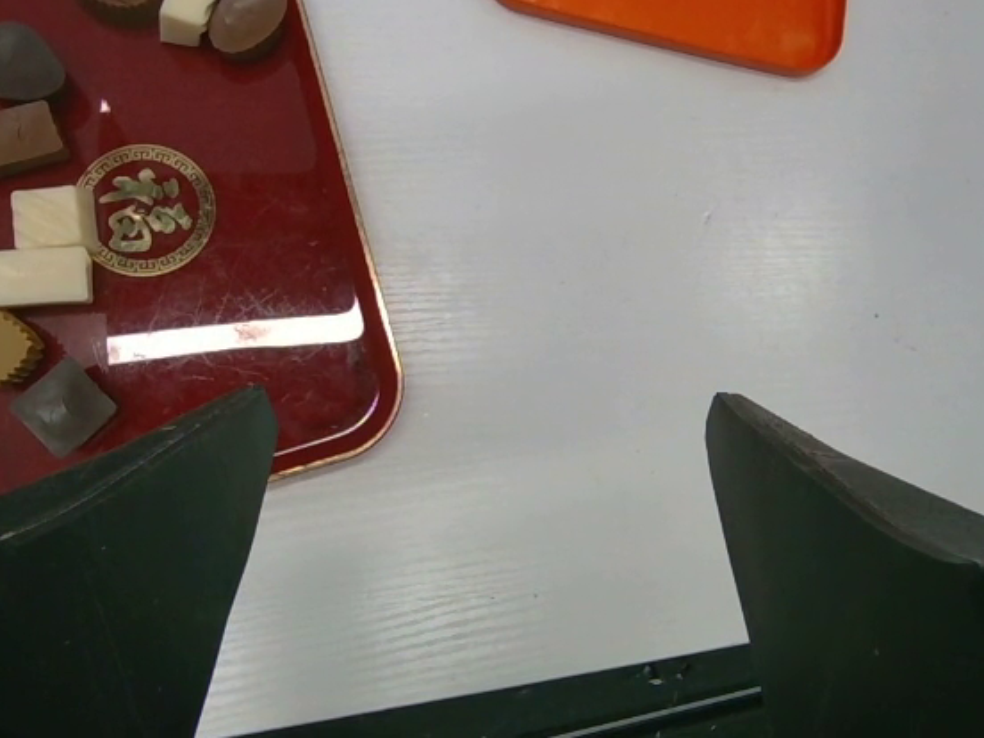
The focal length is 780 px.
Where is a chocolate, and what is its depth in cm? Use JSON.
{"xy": [15, 70], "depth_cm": 29.1}
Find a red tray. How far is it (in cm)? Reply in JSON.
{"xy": [268, 314], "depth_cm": 31.6}
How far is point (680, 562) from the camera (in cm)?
34.0
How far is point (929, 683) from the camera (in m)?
0.069
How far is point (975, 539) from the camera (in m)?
0.078
